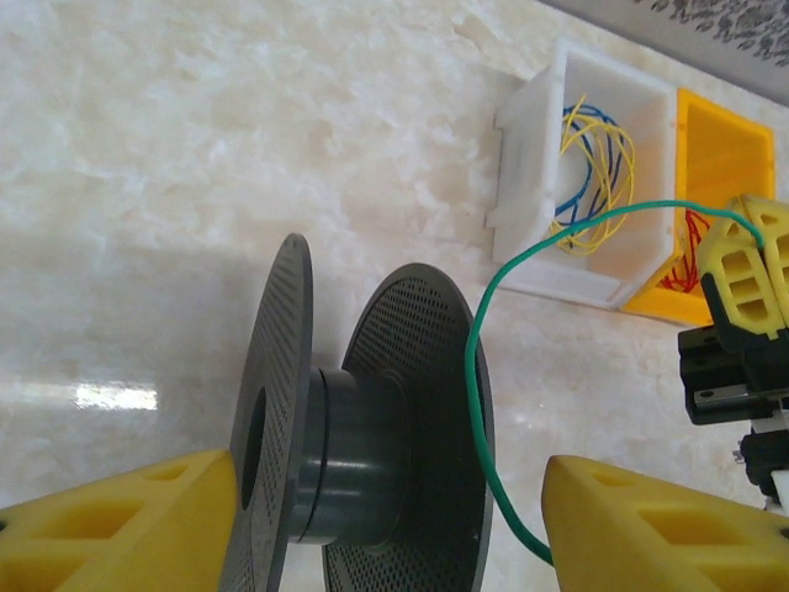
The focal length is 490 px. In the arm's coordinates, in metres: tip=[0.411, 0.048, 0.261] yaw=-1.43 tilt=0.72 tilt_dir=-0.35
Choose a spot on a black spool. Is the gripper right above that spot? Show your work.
Black spool: at (370, 456)
Spot straight below the gripper: (245, 407)
Offset right in the picture: about 0.037 m
Offset up in the picture: about -0.013 m
Picture right, in the arm's axes = (cos(yaw), sin(yaw)) = (cos(-1.43), sin(-1.43)) = (0.140, -0.990)
Picture up, in the arm's axes = (-sin(yaw), cos(yaw)) = (0.990, 0.140)
Move = offset right * picture right + offset up * picture up = 0.037 * (0.140, -0.990) + (-0.013) * (0.990, 0.140) = (-0.008, -0.038) m
New position = tip + move = (0.411, 0.048) + (-0.008, -0.038) = (0.403, 0.010) m
Distance to move = sqrt((-0.008)^2 + (-0.038)^2) = 0.039 m
Lined up (within 0.02 m)? 0.039 >= 0.02, so no
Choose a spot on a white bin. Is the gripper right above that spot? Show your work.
White bin: at (524, 160)
Spot straight below the gripper: (245, 407)
Offset right in the picture: about 0.188 m
Offset up in the picture: about 0.183 m
Picture right, in the arm's axes = (cos(yaw), sin(yaw)) = (cos(-1.43), sin(-1.43)) = (0.140, -0.990)
Picture up, in the arm's axes = (-sin(yaw), cos(yaw)) = (0.990, 0.140)
Move = offset right * picture right + offset up * picture up = 0.188 * (0.140, -0.990) + 0.183 * (0.990, 0.140) = (0.207, -0.161) m
New position = tip + move = (0.411, 0.048) + (0.207, -0.161) = (0.618, -0.113) m
Distance to move = sqrt(0.207^2 + (-0.161)^2) = 0.262 m
Lined up (within 0.02 m)? 0.262 >= 0.02, so no
